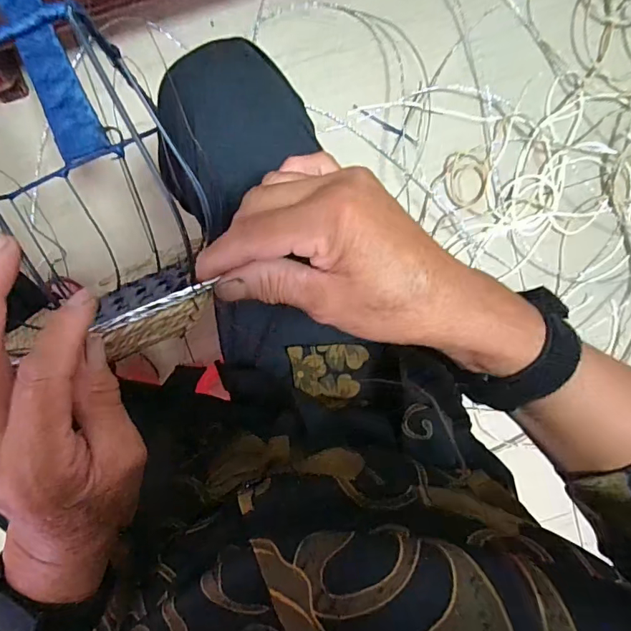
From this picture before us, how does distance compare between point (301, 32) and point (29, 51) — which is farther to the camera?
point (301, 32)

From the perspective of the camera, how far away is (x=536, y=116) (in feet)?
2.798

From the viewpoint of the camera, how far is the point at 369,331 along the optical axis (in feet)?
0.725

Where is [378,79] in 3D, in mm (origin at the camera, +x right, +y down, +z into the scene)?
(97, -376, 797)

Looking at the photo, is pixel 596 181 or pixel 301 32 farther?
pixel 596 181

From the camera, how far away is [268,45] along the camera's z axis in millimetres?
769

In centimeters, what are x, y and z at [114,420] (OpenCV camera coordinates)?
(-9.3, 4.9, 19.9)

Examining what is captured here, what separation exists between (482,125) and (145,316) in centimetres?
78.4

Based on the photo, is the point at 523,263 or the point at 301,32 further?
the point at 523,263

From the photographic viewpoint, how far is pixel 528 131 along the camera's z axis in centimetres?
84.8

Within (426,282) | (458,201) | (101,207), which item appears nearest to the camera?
(426,282)

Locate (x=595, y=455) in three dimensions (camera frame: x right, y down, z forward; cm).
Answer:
(14.8, 7.7, 24.8)

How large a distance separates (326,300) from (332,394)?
6.49 inches

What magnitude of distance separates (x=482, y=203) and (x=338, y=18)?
0.376 metres

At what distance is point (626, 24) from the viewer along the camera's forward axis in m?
0.857

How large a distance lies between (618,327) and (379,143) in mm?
562

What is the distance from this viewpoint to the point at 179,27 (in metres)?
0.760

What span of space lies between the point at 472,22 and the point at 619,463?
80.6 cm

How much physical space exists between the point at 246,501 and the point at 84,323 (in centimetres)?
11.9

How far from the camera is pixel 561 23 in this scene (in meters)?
0.848

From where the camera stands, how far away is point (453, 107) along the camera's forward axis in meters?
0.818

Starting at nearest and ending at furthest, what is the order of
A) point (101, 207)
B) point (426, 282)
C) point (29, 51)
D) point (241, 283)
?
point (426, 282), point (241, 283), point (29, 51), point (101, 207)

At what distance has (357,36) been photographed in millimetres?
778
